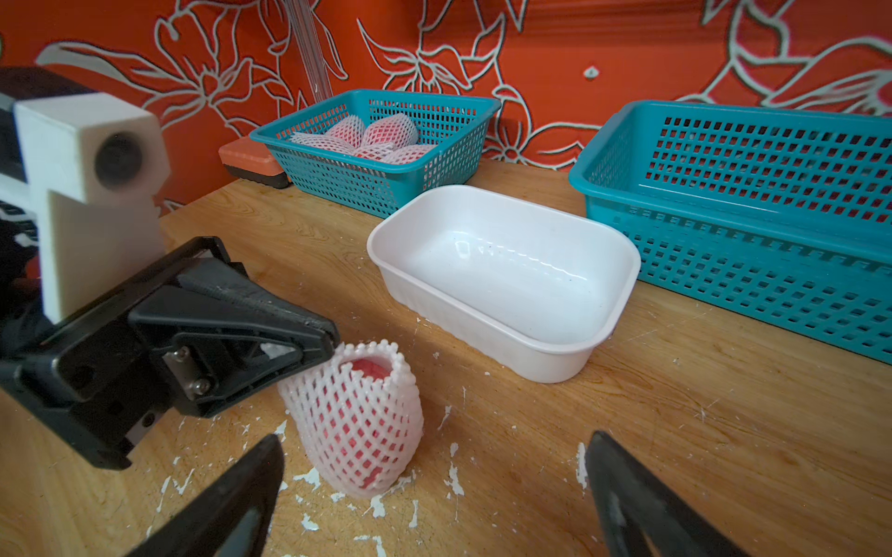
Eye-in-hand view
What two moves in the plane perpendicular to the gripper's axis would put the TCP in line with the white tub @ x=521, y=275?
right by 9.8cm; down by 8.1cm
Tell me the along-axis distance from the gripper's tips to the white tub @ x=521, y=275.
26.6cm
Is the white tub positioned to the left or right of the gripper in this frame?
right
